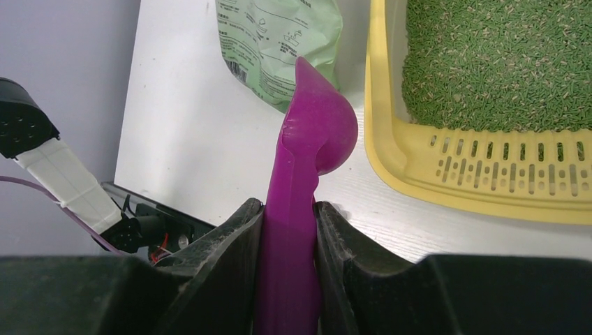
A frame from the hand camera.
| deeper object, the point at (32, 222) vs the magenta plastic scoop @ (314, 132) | The point at (32, 222) |
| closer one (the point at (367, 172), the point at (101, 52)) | The point at (367, 172) |
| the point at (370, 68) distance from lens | 31.3 centimeters |
